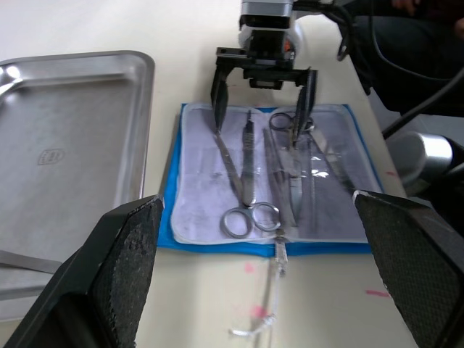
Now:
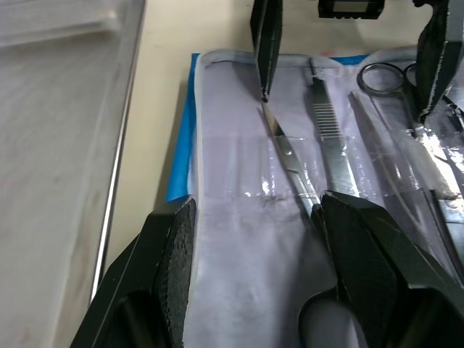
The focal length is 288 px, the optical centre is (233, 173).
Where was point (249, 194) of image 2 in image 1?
[206, 172]
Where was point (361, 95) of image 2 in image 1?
[269, 129]
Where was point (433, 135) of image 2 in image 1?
[297, 150]
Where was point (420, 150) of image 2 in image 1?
[288, 156]
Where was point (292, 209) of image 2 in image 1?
[225, 179]
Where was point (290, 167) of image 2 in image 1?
[226, 161]
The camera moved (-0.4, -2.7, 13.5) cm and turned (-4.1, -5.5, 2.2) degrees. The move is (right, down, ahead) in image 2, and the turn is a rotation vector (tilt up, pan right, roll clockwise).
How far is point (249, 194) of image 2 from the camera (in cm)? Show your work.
Same point in image 1: (206, 172)
Lens distortion: small
With the camera's turn undone = (206, 172) rotated by (4.1, 5.5, -2.2) degrees = (233, 152)
Shift in y = 152 - 194 = -42 px
Pixels from centre = 152 - 173 = -21 px
Depth = (focal length * move down - pixels from centre * move ahead) / shift = (288 * (-2.7) - (-21) * 13.5) / (-42) = (-777.6 - (-283.5)) / (-42) = -494.1 / (-42) = 11.8 cm
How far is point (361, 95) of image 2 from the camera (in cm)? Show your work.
Same point in image 1: (269, 129)
Lens distortion: small
With the camera's turn undone = (269, 129) rotated by (4.1, 5.5, -2.2) degrees = (296, 105)
Shift in x = 296 - 361 = -65 px
Pixels from centre = 296 - 233 = 63 px
Depth = (focal length * move right - pixels from centre * move ahead) / shift = (288 * (-0.4) - 63 * 13.5) / (-65) = (-115.2 - 850.5) / (-65) = -965.7 / (-65) = 14.9 cm
